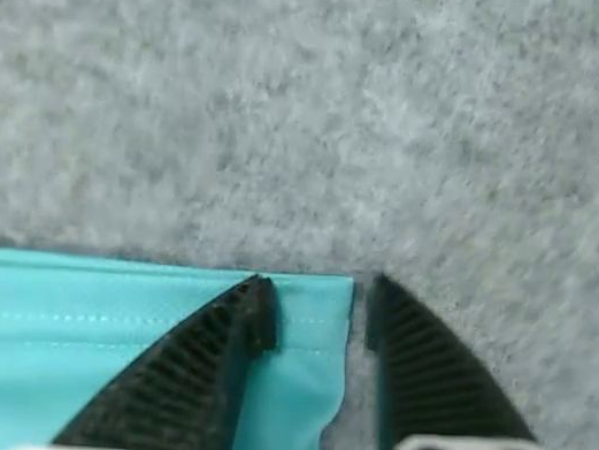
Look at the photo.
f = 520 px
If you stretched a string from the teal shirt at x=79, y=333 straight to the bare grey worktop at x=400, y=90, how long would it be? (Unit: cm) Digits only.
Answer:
9.2
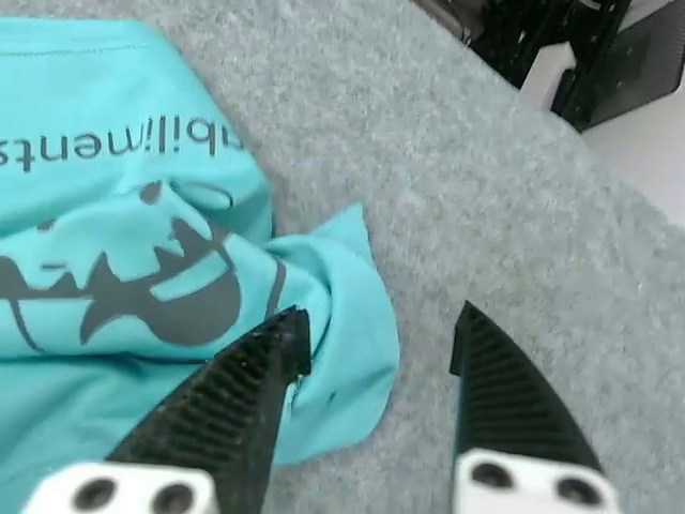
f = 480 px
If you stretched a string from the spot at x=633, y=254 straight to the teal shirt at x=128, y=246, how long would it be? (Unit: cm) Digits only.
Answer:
29.7
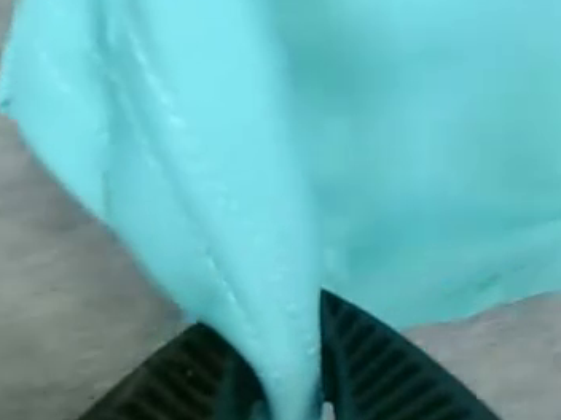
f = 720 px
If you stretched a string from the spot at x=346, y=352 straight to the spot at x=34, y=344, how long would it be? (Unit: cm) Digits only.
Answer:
9.7
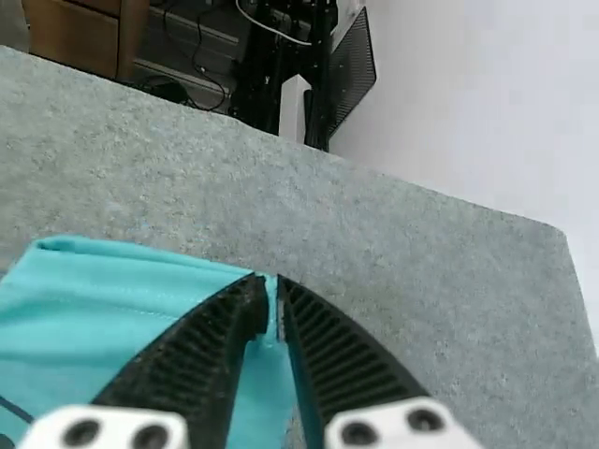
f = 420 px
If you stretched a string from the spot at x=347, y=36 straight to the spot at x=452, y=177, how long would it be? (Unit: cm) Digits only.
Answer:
61.5
